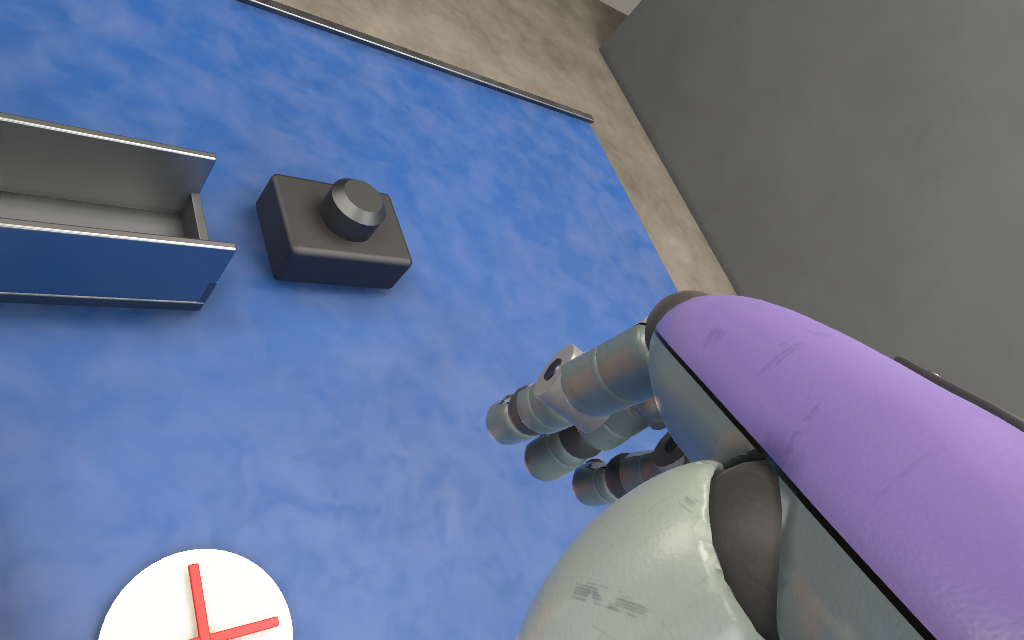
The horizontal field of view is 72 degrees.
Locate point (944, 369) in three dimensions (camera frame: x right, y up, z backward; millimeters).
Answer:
(1582, -181, -2569)

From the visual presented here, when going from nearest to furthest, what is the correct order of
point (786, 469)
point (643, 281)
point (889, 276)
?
1. point (786, 469)
2. point (643, 281)
3. point (889, 276)

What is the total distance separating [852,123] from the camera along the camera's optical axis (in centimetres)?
283.9

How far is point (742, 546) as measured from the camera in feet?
0.25

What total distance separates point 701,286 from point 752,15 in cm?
127.6

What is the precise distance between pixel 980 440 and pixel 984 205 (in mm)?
2956

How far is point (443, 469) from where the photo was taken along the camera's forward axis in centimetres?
59.6

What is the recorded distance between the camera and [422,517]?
0.56m

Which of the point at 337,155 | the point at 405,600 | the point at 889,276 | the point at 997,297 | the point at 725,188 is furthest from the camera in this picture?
the point at 725,188

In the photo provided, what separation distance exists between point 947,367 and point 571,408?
287.2 centimetres

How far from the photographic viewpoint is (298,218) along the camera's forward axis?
1.925 feet

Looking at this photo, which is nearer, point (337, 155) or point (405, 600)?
point (405, 600)

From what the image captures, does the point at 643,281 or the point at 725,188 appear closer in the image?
the point at 643,281

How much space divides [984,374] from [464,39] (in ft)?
7.68

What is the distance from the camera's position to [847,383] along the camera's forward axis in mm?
82

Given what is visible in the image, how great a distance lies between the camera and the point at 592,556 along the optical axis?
3.34 inches

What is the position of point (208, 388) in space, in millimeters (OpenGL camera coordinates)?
(-219, -49, -506)

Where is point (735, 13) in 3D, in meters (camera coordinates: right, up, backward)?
(1.030, 1.413, -3.238)

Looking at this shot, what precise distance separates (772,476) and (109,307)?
519 mm

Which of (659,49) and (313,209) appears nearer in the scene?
(313,209)

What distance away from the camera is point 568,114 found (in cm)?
113.9

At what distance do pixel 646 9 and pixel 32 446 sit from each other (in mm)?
3731

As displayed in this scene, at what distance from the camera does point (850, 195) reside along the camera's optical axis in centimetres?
283.4
